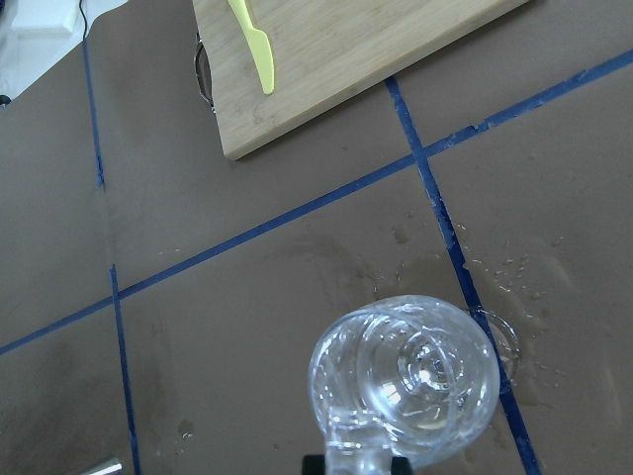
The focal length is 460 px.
Relative to the camera, the surface at x=85, y=148 sits at a depth of 0.635 m.
The camera depth at the surface at x=236, y=327 is 0.463 m.
The distance between the lens and the surface at x=439, y=162 is 0.385 m.
